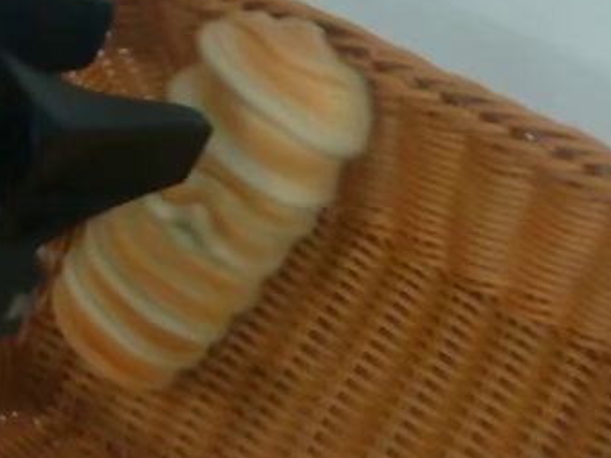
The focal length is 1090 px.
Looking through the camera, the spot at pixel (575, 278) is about 359 mm away.
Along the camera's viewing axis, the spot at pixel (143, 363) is 377 mm out.
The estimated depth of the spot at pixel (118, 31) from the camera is 394 mm.
